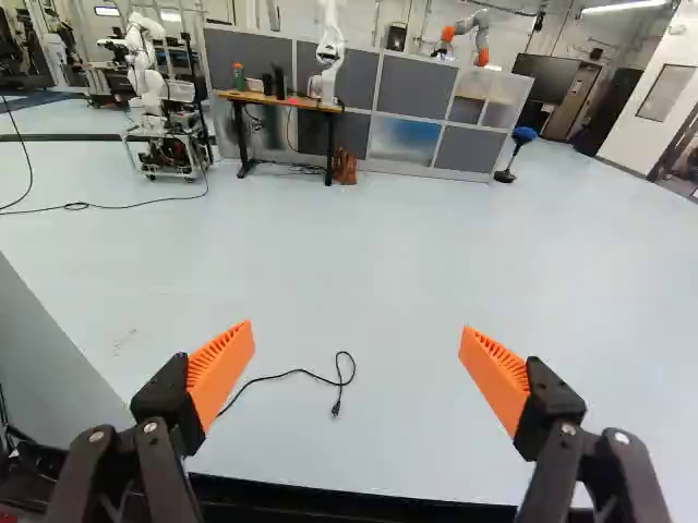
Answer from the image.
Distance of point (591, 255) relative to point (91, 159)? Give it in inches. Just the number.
189.5

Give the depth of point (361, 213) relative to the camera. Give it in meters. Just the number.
2.367

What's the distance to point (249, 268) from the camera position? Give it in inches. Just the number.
62.7

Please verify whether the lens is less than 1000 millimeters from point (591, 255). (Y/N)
N

